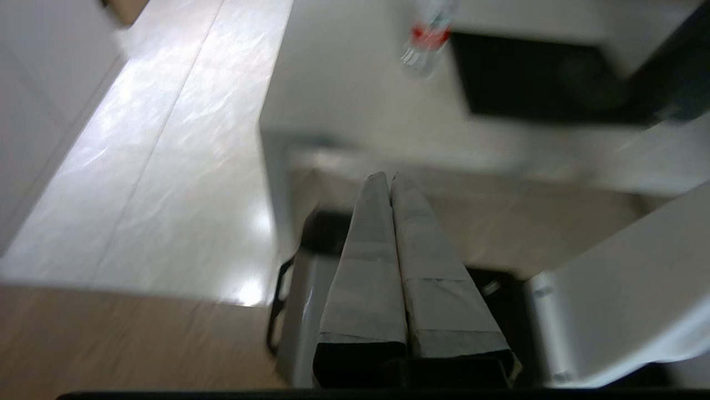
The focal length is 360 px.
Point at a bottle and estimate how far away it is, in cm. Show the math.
Pixel: (430, 32)
Edge pixels: (411, 29), (447, 39)
Apparent size = √((447 - 411)² + (39 - 29)²) = 37 px
True size ≈ 6.3 cm
Depth = focal length · true size / apparent size = 360 · 6.3 / 37 = 61.3 cm
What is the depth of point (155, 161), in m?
1.52
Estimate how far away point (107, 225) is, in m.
1.34
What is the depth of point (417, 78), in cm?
67.9
